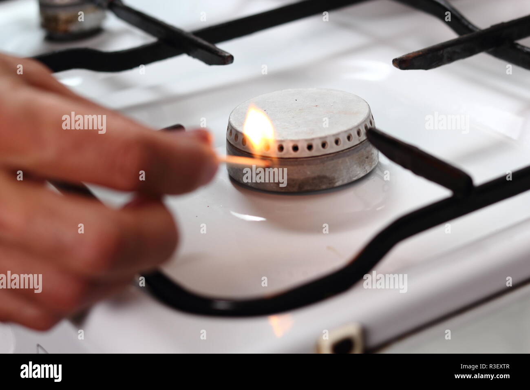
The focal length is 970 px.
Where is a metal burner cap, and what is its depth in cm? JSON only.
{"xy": [305, 122], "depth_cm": 46.9}
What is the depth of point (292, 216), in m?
0.450
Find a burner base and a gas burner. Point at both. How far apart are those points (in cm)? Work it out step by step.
Burner base: at (307, 169), depth ≈ 45.4 cm
Gas burner: at (301, 140), depth ≈ 44.9 cm
Difference across the image ≈ 1.4 cm
Depth difference = 45.4 − 44.9 = 0.5 cm
Distance = √(difference across the image² + depth difference²) = √(1.4² + 0.5²) = 1.5 cm
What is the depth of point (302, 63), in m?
0.607
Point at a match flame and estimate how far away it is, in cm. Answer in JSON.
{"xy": [258, 129], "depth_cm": 46.3}
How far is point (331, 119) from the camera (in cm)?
47.0
